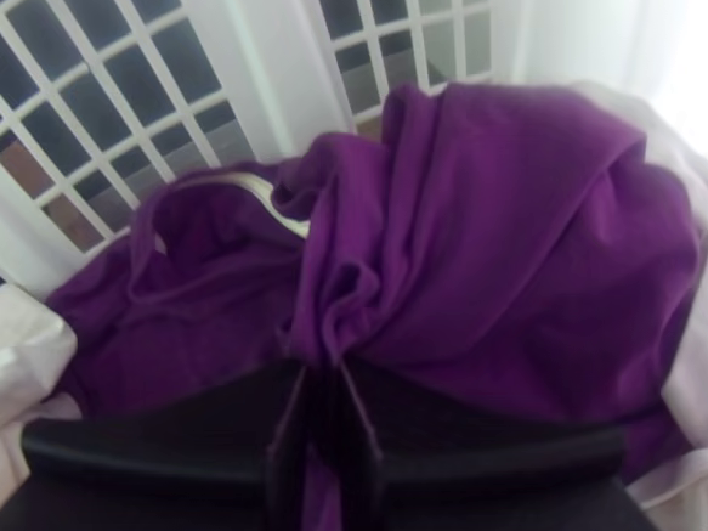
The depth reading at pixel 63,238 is 0.164 metres.
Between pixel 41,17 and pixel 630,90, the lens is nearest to pixel 41,17.
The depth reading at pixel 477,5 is 0.158 metres.
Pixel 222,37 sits 0.134 metres from the camera.
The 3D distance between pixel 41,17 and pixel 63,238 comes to 0.105 metres.
